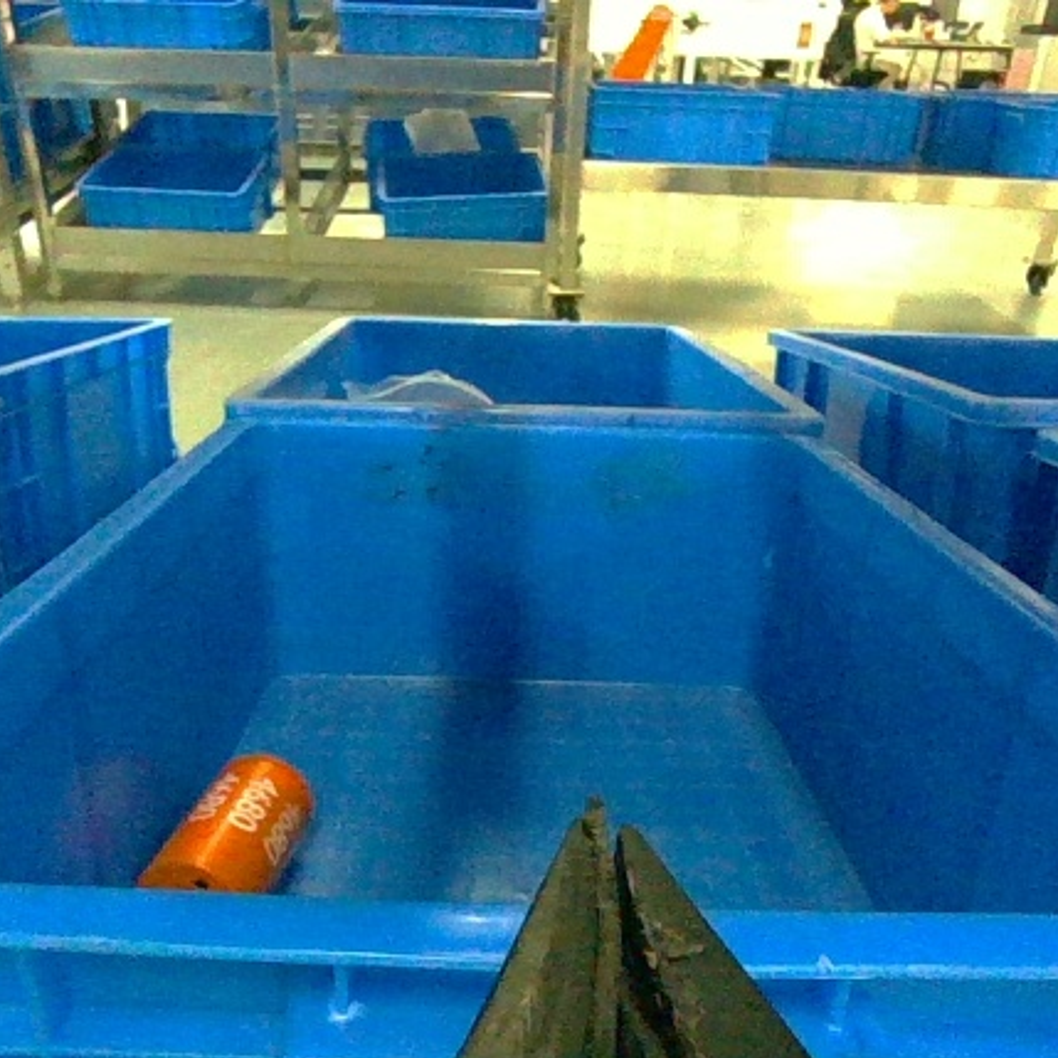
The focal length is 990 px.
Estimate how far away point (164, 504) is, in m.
0.395
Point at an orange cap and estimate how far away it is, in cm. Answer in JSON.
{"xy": [225, 827], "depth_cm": 38.2}
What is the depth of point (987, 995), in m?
0.166
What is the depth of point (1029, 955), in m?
0.159
